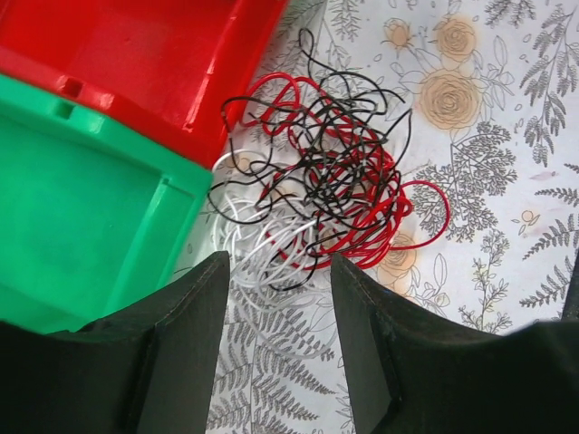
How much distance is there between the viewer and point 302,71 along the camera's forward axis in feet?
0.752

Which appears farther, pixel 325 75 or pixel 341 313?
pixel 325 75

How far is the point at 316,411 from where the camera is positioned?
0.217 metres

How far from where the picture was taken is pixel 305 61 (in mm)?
230

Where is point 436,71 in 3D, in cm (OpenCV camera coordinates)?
(9.6, -9.5, 23.3)

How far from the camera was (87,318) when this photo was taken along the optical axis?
211 millimetres

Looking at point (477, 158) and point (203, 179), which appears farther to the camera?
point (477, 158)

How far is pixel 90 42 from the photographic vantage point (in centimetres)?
22.1

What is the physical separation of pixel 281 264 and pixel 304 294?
2.4cm

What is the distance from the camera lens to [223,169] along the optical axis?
0.223 metres

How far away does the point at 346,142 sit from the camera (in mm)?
225

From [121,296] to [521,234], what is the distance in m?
0.241

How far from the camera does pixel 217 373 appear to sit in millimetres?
215

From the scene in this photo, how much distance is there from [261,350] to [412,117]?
6.93 inches

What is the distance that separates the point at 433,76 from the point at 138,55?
7.51 inches

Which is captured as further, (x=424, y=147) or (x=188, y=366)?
(x=424, y=147)

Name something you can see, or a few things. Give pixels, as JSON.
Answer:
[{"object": "cables", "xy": [326, 180]}]

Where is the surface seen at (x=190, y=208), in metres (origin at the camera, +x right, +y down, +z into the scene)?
(-0.052, -0.004, 0.187)
